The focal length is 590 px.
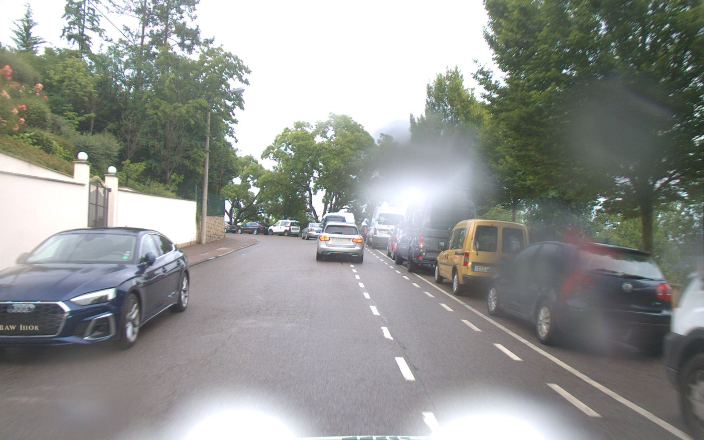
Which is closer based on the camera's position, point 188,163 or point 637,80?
point 637,80

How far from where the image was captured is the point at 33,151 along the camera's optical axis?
1853cm

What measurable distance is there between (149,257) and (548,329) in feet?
18.5

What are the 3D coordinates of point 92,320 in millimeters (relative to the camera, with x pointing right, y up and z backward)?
(-2908, -1084, -6494)

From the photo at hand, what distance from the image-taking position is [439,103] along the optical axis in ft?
88.2

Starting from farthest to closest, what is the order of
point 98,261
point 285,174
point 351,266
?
point 285,174 > point 351,266 > point 98,261

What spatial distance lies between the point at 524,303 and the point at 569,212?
1754 centimetres

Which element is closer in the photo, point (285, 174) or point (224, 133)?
point (224, 133)

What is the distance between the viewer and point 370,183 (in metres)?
70.8

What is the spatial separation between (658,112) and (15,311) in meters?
9.18

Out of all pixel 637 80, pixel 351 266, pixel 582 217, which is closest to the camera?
pixel 637 80

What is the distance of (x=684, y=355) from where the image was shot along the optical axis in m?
4.96

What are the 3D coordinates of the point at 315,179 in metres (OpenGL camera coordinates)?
(-4.81, 4.01, -66.73)

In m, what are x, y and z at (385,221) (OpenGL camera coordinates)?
(1.79, -0.32, -38.48)

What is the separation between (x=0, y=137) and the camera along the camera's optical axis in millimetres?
17220

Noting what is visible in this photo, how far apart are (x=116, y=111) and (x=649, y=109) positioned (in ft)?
99.4

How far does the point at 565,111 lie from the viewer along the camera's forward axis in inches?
374

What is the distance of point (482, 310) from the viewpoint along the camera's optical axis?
11.6 meters

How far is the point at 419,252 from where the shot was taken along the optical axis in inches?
751

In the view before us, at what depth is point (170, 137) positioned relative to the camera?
31360mm

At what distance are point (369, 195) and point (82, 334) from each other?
56.6 metres

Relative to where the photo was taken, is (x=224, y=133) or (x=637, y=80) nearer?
(x=637, y=80)

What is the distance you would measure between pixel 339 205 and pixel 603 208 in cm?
6108
